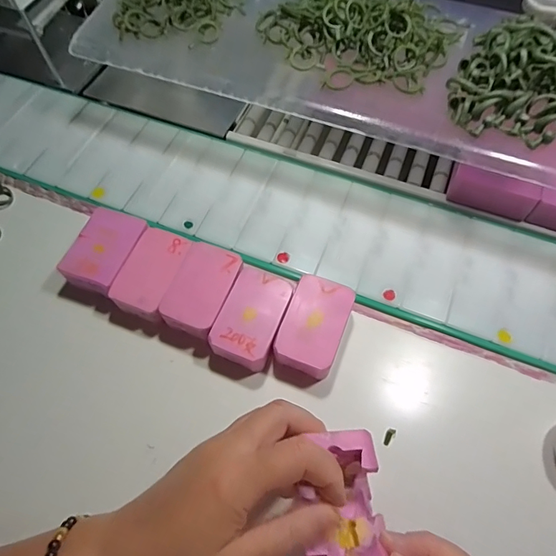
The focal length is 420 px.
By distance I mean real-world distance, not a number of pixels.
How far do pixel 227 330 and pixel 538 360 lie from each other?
0.798ft

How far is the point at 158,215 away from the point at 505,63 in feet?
0.997

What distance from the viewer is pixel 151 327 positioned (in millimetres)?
344

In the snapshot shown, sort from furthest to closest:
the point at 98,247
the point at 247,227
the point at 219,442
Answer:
1. the point at 247,227
2. the point at 98,247
3. the point at 219,442

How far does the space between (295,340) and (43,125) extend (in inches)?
14.04

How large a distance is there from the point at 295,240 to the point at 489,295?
17.0cm

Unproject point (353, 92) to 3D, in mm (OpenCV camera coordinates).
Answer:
(59, -146, 329)

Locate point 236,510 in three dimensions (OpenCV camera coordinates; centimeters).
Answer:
(-2.1, 11.7, 21.0)

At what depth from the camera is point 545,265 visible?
357 mm

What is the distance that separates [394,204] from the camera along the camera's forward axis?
1.282ft

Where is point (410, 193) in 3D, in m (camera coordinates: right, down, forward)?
(0.128, -0.081, 0.401)

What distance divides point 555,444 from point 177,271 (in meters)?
0.307

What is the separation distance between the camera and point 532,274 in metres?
0.355

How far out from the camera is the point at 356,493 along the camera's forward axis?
0.264m

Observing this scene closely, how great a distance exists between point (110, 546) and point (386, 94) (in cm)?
34.8

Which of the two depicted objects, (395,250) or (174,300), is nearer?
(174,300)

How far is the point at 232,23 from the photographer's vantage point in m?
0.364

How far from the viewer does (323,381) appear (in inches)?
12.79

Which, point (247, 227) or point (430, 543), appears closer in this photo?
point (430, 543)

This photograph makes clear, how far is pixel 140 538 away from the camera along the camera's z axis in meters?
0.213

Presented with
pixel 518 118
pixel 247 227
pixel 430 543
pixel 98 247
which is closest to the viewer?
pixel 430 543

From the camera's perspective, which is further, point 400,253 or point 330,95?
point 400,253

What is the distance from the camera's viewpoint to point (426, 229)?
1.242 feet
